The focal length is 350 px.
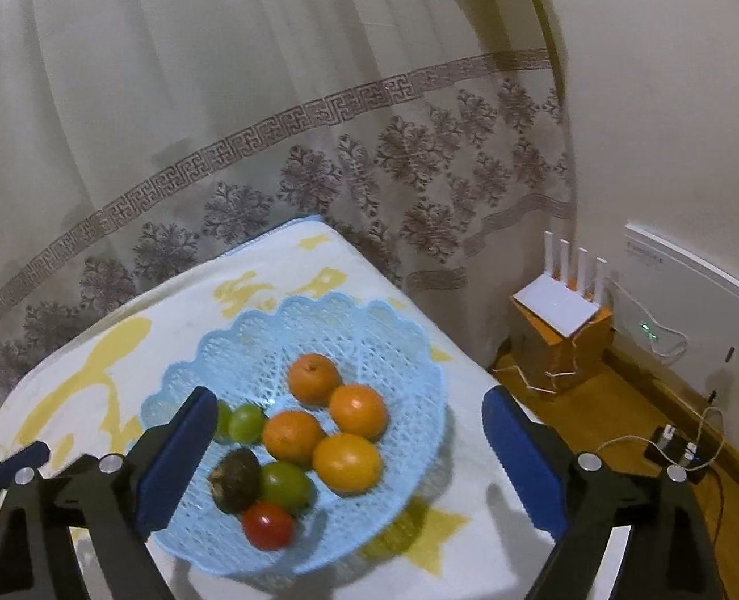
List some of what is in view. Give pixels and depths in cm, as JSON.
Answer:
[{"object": "tomato", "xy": [269, 528], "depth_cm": 14.5}, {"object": "brown fruit", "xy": [238, 482], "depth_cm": 15.8}, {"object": "basket", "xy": [260, 332], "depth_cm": 28.6}, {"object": "green fruit", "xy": [286, 485], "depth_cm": 17.4}]

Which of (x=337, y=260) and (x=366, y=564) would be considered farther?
(x=337, y=260)

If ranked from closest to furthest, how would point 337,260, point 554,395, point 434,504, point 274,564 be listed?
point 274,564 → point 434,504 → point 337,260 → point 554,395

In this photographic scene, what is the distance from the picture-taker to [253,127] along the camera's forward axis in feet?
1.762

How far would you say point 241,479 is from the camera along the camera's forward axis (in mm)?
160

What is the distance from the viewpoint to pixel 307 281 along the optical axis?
1.311ft

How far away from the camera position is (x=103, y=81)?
1.234ft

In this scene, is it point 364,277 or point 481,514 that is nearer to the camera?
point 481,514

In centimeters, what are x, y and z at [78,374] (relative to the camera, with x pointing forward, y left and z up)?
(40.1, 46.0, -12.1)

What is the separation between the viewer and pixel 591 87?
56.4cm

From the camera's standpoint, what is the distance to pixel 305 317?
0.929 feet

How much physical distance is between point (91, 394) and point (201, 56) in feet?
1.871

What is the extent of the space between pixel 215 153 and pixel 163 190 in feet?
0.381

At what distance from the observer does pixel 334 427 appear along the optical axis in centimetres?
23.2

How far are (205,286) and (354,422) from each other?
36.8 cm

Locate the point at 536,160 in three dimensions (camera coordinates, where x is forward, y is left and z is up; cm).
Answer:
(79.1, -44.5, 36.2)

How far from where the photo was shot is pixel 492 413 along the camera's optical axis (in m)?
0.106

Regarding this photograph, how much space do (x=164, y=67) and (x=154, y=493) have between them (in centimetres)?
64.4
